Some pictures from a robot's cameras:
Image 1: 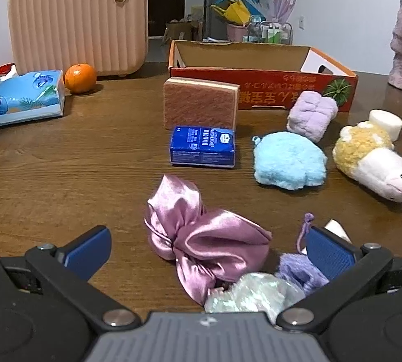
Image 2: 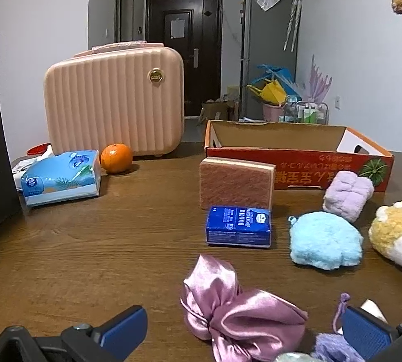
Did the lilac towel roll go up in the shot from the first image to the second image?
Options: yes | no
no
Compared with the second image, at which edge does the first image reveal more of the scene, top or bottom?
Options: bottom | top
bottom
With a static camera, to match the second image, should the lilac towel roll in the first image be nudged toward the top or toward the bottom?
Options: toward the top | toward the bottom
toward the bottom
